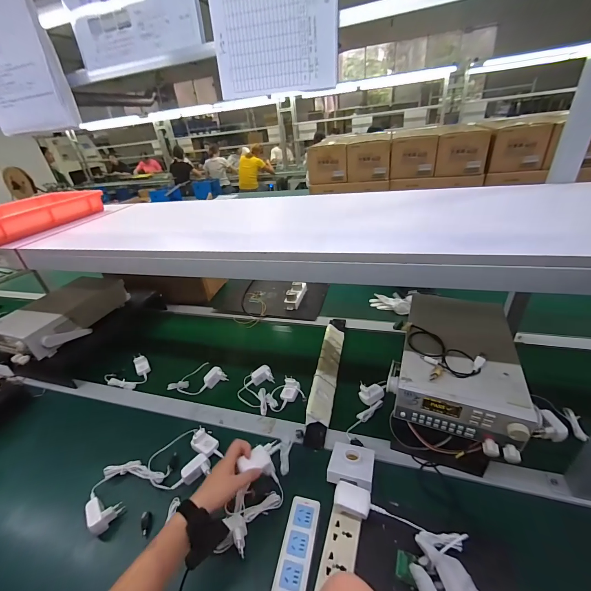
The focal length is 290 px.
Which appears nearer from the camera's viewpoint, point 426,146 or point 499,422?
point 499,422

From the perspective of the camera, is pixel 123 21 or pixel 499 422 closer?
pixel 499 422

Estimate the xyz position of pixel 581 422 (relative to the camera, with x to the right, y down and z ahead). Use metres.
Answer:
(0.633, 0.280, 0.638)

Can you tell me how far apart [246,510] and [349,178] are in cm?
215.4

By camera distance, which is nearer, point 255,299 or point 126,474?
point 126,474

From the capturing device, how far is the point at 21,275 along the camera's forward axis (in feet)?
5.92

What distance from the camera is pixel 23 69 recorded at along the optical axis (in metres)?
0.63

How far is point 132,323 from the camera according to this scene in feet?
3.69

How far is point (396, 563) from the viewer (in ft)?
1.52

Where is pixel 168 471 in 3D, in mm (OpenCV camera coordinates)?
(-285, 394, 644)

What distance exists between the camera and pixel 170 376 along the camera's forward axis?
122.9 centimetres

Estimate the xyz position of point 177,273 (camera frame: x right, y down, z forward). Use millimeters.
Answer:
(-461, -87, 1124)

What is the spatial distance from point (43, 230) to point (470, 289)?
125.5 cm

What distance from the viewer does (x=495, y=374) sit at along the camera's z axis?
545 millimetres

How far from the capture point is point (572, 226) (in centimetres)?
54.7

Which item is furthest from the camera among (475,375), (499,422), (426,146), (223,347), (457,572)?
(426,146)

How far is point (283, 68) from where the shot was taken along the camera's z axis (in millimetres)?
508

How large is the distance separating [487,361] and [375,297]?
1.953 ft

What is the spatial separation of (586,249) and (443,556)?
56.2 cm

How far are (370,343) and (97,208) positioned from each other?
0.98 metres

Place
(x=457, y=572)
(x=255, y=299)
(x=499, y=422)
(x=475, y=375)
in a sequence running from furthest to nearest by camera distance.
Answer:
(x=255, y=299) → (x=475, y=375) → (x=499, y=422) → (x=457, y=572)

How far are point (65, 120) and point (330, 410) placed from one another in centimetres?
91.8

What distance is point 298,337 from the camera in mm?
1397
